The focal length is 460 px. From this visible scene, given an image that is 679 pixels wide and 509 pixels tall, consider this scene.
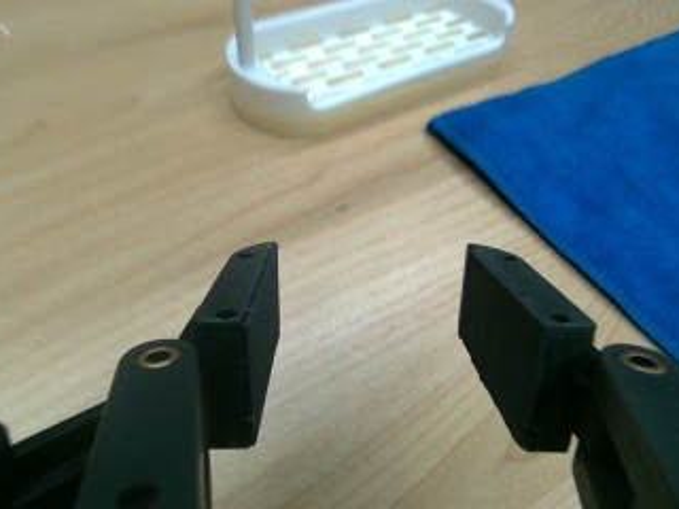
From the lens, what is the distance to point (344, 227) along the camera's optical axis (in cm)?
18.1

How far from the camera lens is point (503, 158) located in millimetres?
204

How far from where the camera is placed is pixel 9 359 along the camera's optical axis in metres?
0.137

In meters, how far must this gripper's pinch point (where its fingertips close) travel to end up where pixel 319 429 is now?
0.050

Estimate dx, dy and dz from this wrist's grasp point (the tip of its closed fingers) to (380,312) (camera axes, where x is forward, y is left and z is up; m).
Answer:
(0.047, -0.008, -0.013)

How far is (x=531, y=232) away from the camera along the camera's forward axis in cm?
19.0

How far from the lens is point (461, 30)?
0.257 m

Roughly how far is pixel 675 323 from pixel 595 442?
5.22 inches

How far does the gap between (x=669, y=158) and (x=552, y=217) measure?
8.2 centimetres

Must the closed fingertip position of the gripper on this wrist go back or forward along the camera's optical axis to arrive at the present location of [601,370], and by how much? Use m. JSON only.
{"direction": "back", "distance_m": 0.046}

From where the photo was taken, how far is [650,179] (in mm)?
212

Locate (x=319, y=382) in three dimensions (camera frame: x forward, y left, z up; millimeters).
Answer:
(143, 6, -40)

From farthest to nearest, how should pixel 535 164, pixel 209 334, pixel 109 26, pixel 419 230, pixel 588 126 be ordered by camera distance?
pixel 109 26 → pixel 588 126 → pixel 535 164 → pixel 419 230 → pixel 209 334

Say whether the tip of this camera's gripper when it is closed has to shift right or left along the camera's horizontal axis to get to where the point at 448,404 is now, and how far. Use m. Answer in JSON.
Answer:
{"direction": "right", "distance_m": 0.027}

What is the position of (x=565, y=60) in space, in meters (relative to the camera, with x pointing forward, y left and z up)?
(0.274, -0.133, 0.115)

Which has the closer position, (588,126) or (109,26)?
(588,126)

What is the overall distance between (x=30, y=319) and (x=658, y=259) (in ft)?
0.759

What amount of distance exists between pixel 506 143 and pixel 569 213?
1.64 inches

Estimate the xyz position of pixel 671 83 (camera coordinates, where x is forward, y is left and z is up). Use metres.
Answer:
(0.259, -0.185, 0.095)

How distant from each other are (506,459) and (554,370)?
7.6 centimetres

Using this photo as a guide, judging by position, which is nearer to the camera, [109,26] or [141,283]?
[141,283]

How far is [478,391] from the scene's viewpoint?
0.147 meters

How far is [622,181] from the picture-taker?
20.9 centimetres

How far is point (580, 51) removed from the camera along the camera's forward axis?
0.282 meters

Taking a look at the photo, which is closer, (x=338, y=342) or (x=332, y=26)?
(x=338, y=342)

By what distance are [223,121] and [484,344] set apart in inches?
6.50

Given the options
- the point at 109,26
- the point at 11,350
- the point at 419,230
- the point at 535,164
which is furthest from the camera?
the point at 109,26
